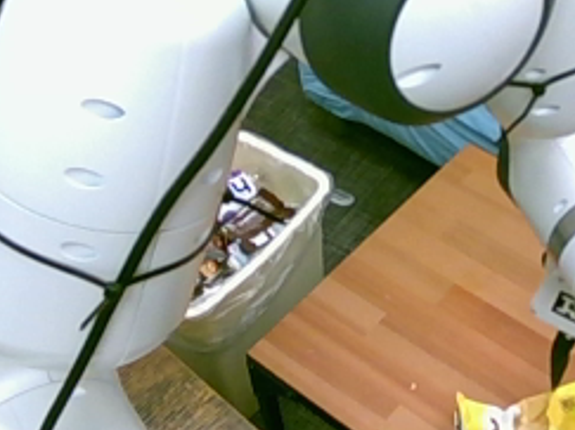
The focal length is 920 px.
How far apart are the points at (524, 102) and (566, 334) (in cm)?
43.0
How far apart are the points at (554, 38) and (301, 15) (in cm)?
16.3
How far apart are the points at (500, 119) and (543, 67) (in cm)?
6.1
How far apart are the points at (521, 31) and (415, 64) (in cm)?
5.0
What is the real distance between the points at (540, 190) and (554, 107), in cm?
22.5
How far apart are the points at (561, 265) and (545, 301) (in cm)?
16.2
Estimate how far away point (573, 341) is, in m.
0.876
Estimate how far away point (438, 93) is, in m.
0.359
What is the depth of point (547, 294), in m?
0.847
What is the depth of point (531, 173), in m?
0.726
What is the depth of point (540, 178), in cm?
71.8
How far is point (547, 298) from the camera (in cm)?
85.0
